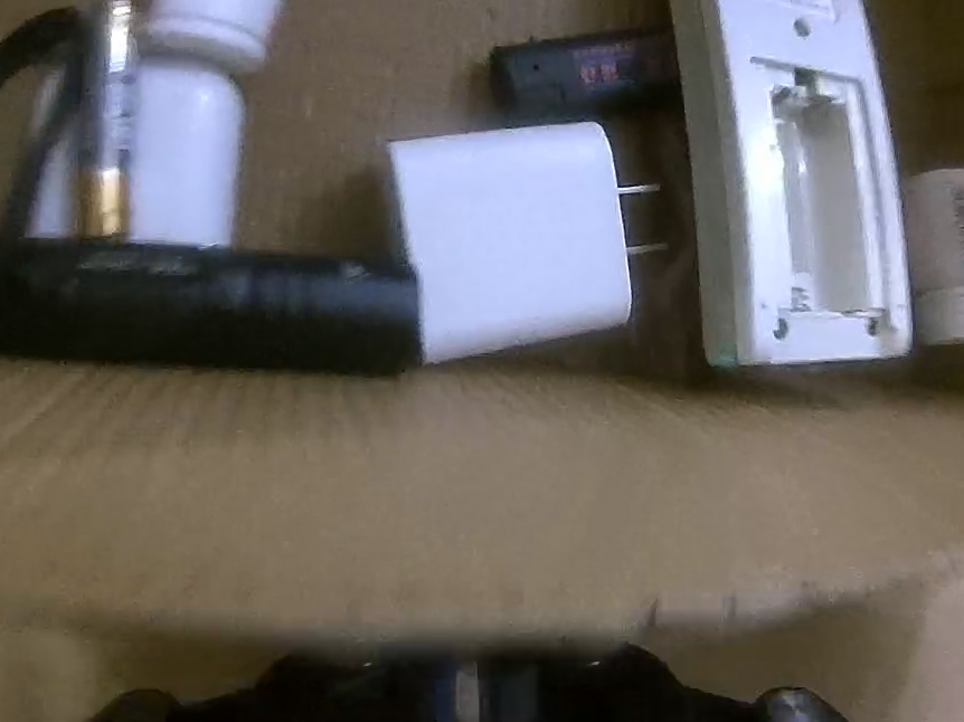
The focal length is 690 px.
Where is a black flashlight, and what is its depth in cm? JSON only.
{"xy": [163, 302], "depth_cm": 10.0}
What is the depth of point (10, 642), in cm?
10.6
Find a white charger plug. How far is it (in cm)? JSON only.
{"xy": [510, 241], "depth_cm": 11.6}
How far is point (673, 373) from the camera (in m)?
0.15
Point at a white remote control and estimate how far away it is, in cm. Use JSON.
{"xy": [787, 97], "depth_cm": 12.5}
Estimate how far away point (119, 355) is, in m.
0.10
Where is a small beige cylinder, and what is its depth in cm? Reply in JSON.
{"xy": [955, 271], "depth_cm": 13.8}
